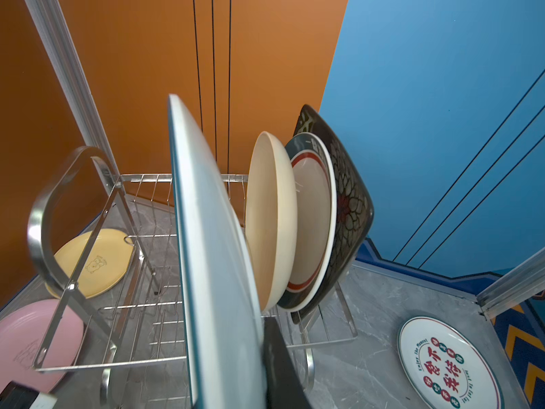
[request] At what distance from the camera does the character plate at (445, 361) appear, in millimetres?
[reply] Around 565 mm
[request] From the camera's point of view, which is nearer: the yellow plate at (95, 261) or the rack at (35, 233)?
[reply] The rack
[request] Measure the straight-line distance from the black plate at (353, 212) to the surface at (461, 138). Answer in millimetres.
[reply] Around 424 mm
